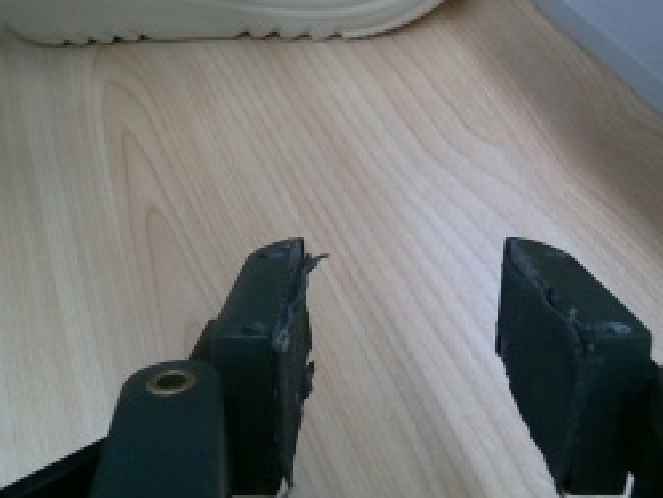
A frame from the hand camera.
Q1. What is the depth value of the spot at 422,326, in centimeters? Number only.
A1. 18.9

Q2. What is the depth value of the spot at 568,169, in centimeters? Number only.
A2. 20.4

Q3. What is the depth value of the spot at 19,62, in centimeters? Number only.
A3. 31.9

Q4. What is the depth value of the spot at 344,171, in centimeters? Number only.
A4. 22.8

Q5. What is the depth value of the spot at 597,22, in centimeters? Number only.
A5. 22.3

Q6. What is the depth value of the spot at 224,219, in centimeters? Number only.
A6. 23.1

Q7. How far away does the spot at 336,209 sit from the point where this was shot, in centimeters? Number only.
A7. 22.1

